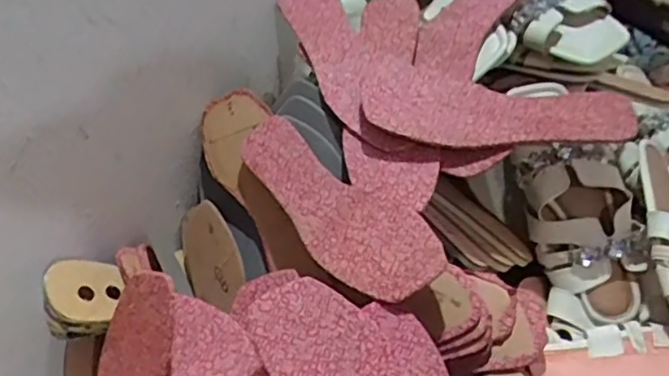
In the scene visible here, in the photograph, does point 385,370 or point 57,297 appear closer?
point 385,370

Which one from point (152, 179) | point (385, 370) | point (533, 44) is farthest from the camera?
point (533, 44)

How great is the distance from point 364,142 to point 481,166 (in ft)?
0.35

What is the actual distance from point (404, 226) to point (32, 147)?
0.32 meters

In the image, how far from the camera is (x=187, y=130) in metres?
0.67

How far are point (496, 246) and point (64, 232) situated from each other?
1.315 feet

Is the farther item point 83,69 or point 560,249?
point 560,249

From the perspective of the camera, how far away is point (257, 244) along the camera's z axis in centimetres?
63.5

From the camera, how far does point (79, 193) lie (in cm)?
59.2

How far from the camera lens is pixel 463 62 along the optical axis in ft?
2.09

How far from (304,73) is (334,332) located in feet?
1.15

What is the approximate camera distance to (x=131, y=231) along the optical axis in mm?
644

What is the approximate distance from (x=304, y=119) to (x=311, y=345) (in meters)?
0.24

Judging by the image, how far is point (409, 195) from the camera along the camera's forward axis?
56.2 centimetres

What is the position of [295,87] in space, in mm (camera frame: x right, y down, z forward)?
(-39, -101, 645)

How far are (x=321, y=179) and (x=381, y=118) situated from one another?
3.04 inches

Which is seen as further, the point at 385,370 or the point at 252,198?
the point at 252,198

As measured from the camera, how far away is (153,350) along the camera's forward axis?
0.53 m

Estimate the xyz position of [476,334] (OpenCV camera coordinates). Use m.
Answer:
(0.114, 0.118, 0.519)

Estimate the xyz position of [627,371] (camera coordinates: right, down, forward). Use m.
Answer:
(0.249, 0.156, 0.549)

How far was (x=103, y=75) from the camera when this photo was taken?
0.57 meters

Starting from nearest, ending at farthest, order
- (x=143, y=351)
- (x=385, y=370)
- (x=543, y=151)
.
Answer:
(x=385, y=370) < (x=143, y=351) < (x=543, y=151)

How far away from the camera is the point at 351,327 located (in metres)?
0.49
